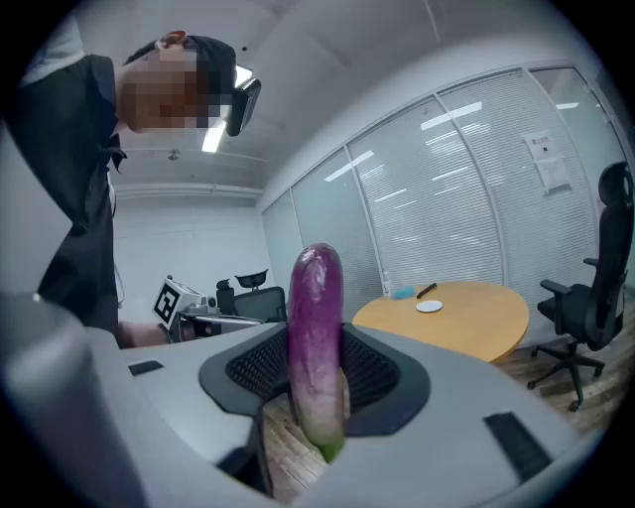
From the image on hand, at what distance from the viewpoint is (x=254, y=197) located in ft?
9.751

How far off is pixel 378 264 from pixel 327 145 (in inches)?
62.95

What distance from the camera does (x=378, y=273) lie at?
1497mm

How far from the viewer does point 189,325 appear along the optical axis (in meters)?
0.188

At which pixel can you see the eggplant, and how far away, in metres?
(317, 342), 0.090 metres

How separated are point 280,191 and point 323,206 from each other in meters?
1.051

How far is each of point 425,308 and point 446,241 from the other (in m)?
0.677

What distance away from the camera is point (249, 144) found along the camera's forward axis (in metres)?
2.439

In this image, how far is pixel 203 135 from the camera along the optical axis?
1772 mm

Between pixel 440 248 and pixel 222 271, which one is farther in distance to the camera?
pixel 222 271

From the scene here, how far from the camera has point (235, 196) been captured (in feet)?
9.626

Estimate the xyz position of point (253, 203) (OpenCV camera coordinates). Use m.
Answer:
(-1.429, -1.078, 3.140)

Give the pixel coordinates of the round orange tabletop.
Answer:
[476,321]

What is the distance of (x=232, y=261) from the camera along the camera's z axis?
2.698m

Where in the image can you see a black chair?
(595,288)

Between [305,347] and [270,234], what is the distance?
9.884 ft

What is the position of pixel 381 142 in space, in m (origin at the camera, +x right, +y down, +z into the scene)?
(0.662, -1.124, 1.269)

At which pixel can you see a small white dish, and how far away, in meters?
[430, 307], 0.720 meters

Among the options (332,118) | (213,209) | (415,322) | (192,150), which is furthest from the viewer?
(213,209)

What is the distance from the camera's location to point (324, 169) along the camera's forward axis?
181.0 cm

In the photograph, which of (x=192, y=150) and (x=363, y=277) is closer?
(x=363, y=277)
